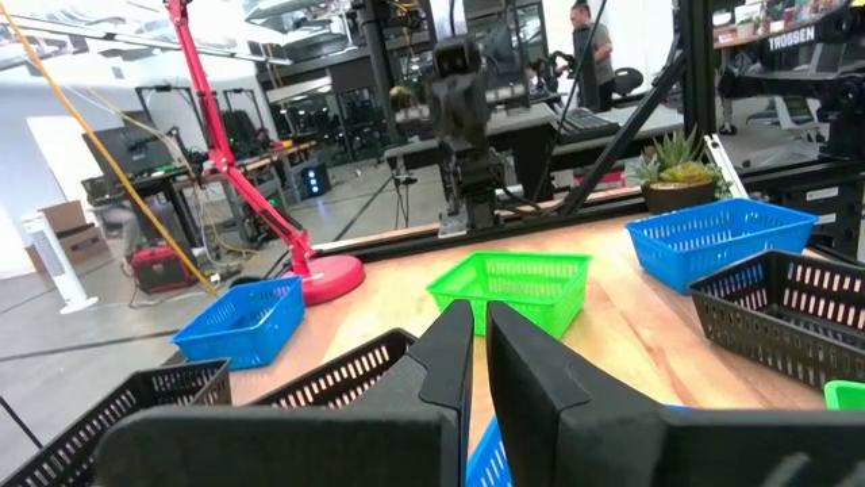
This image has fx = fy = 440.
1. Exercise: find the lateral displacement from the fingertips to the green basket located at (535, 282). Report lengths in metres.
right 0.104 m
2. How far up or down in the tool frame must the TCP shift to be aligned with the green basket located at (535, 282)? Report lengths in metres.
down 0.156 m
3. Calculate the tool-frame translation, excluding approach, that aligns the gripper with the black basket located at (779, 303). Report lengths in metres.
right 0.303 m and down 0.128 m
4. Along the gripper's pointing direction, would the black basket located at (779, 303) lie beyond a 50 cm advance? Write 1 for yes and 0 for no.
0
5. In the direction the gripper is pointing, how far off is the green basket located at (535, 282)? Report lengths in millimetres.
369 mm
